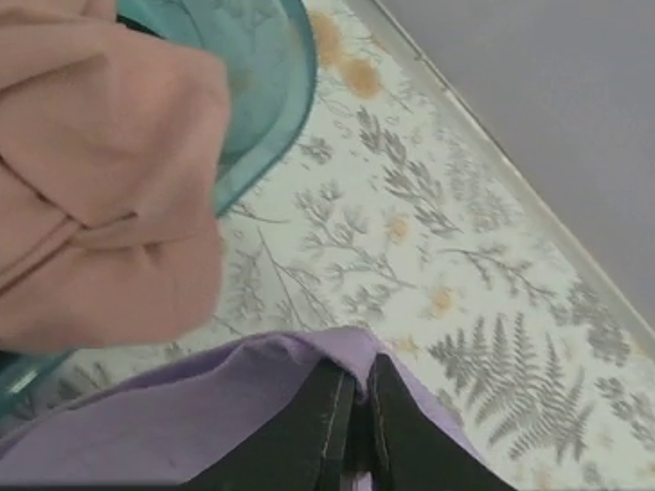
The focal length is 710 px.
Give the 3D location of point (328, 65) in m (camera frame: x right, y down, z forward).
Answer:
(0.001, -0.119, 0.476)

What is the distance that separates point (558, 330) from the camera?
1.724 ft

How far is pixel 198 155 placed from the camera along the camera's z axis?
305 millimetres

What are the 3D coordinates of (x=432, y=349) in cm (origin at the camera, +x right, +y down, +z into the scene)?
(7.1, 7.0, 46.9)

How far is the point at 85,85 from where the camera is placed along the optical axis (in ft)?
0.939

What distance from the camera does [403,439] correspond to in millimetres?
93

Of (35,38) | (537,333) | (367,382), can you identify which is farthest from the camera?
(537,333)

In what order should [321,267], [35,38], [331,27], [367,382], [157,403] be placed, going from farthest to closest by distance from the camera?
[331,27] → [321,267] → [35,38] → [157,403] → [367,382]

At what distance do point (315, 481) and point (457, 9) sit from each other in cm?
45.4

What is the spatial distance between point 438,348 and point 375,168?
0.420ft

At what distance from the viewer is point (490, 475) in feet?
0.258

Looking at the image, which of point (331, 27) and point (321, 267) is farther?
point (331, 27)

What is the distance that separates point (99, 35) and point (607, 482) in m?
0.464

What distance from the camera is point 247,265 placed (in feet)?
1.379

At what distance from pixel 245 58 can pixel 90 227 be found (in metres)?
0.132

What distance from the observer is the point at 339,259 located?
1.476 ft

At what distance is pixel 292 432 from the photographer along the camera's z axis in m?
0.097

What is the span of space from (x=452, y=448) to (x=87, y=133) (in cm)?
23.5

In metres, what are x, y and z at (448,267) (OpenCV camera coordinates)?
(0.085, 0.015, 0.488)

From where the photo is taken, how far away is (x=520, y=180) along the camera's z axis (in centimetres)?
53.9

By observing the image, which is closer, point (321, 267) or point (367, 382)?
point (367, 382)

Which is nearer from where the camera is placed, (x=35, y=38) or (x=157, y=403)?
(x=157, y=403)

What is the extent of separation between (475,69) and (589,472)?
1.019 feet
